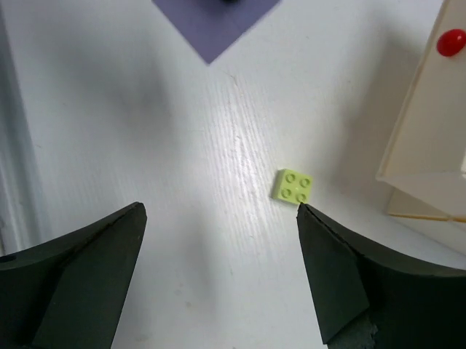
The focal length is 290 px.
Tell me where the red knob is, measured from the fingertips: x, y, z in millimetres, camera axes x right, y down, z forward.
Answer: [169, -118, 60]
